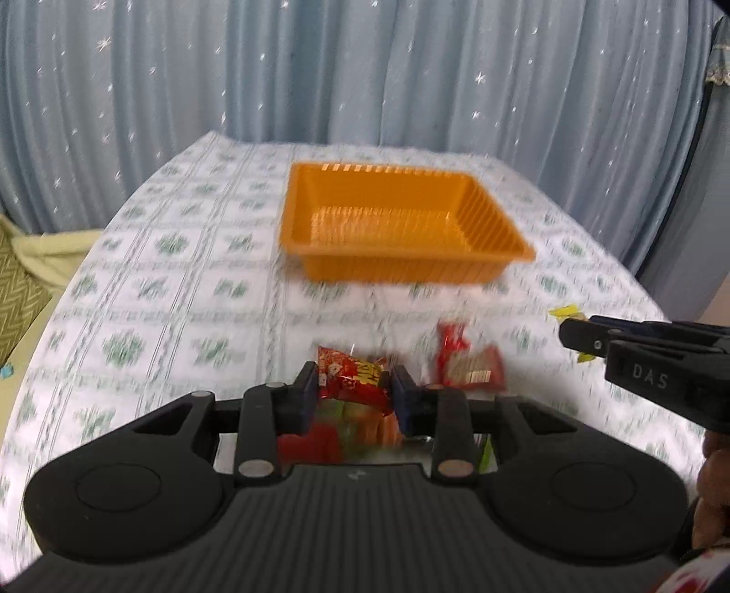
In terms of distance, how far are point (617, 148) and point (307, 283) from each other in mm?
1282

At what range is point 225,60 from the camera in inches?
24.72

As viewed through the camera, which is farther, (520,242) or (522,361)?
(520,242)

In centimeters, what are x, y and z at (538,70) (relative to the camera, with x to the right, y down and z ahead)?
(53.9, -64.1, 74.5)

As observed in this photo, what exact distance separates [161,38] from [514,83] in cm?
92.2

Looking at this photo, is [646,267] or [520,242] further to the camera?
[646,267]

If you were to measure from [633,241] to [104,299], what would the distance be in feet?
5.539

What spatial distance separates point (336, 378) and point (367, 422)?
0.101 m

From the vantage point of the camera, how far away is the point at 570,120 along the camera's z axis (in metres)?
0.802

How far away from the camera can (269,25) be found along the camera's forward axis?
23.53 inches

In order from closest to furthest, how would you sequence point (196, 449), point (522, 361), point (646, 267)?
point (196, 449)
point (522, 361)
point (646, 267)

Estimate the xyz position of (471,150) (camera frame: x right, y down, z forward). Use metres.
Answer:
(0.315, -0.377, 0.843)

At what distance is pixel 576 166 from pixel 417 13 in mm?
660

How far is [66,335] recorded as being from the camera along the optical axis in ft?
0.863

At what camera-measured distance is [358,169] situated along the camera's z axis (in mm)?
459

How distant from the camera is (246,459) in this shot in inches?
2.49

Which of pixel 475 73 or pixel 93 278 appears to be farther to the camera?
pixel 475 73

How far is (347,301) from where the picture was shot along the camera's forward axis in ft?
1.153

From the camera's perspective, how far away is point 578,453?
0.056 m

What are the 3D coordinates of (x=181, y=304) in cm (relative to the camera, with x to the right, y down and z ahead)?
(-18.1, 1.6, 32.3)

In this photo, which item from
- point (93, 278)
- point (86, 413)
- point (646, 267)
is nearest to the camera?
point (86, 413)

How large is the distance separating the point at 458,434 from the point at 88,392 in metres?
0.307

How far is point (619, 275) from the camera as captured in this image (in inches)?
17.40
